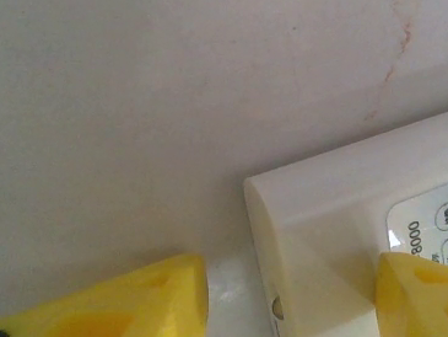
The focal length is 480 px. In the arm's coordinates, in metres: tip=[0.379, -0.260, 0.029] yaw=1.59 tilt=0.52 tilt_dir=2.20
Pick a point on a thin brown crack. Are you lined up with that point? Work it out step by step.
Thin brown crack: at (406, 19)
Going straight down, the gripper lands at: (291, 277)
Gap right in the image ≈ 0.032 m
Gap up in the image ≈ 0.049 m
Image right, in the arm's axes = (cos(yaw), sin(yaw)) = (cos(1.59), sin(1.59)) = (-0.019, 1.000)
Image up, in the arm's axes = (-sin(yaw), cos(yaw)) = (-1.000, -0.019)
Move = gap right * image right + gap up * image up = 0.032 * (-0.019, 1.000) + 0.049 * (-1.000, -0.019) = (-0.050, 0.031) m
Target = tip + move = (0.379, -0.260) + (-0.050, 0.031) = (0.329, -0.229) m
Length of the move = sqrt((-0.050)^2 + 0.031^2) = 0.059 m
Lined up (within 0.02 m)? 0.059 >= 0.02, so no
